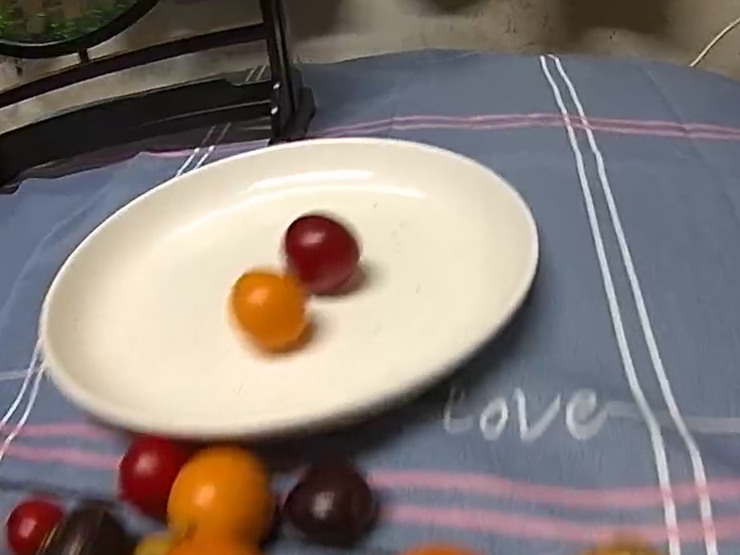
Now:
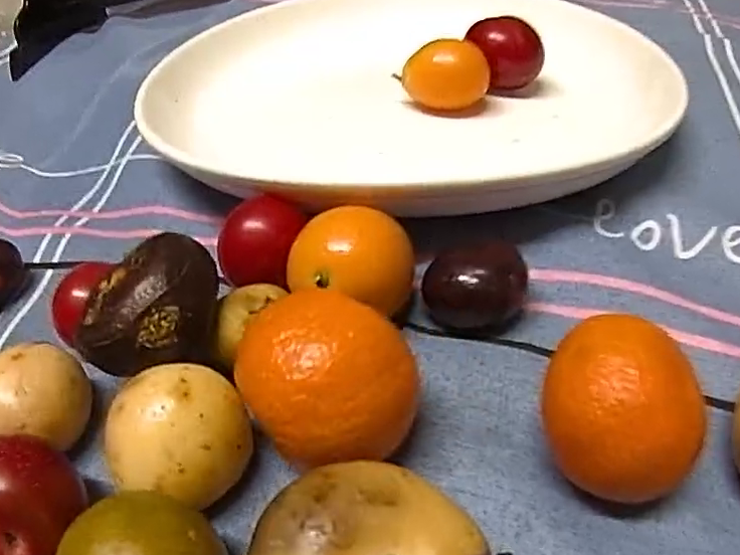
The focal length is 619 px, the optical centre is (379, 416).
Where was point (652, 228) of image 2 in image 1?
[499, 410]
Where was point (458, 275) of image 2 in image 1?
[313, 503]
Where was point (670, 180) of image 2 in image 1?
[522, 348]
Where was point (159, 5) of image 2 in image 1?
[67, 166]
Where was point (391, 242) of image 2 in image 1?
[249, 487]
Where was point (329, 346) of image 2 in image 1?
out of view
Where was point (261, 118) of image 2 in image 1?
[156, 319]
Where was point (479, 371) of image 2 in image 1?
out of view
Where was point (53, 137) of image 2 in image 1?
out of view
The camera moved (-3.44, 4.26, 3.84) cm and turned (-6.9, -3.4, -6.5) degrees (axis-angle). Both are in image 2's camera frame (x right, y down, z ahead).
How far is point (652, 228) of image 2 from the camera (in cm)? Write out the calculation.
Same point in image 1: (499, 410)
Lens distortion: too large to triangulate
Depth by eye ≈ 20.2 cm
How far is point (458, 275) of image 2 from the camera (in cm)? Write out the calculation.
Same point in image 1: (313, 503)
Lens distortion: small
Without the rotation = (313, 503) rotated by (6.9, 3.4, 6.5) degrees = (345, 422)
Parallax in y = 422 - 275 = 147 px
Pixels from centre = 422 - 416 = 6 px
Depth = (focal length × move down - pixels from centre × move ahead) / parallax = (619 × 4.26 - 6 × 3.84) / 147 = (2636.94 - 23.04) / 147 = 2613.9 / 147 = 17.8 cm
